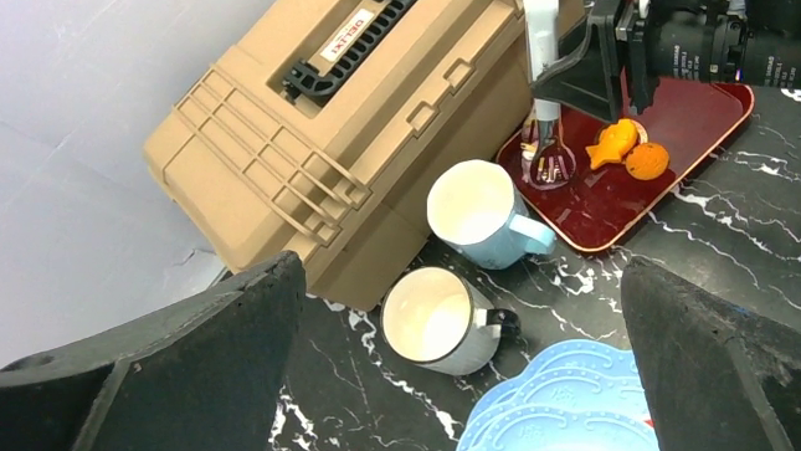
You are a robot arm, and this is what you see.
- In the real world, how long is the light-blue mug seen at column 481, row 223? [meters]
- 0.110m
- Check whether the width of the light-blue mug seen at column 481, row 223 is under 0.03m.
- No
- Distance of the white mug seen at column 445, row 326 from the lens? [meters]
- 0.462m
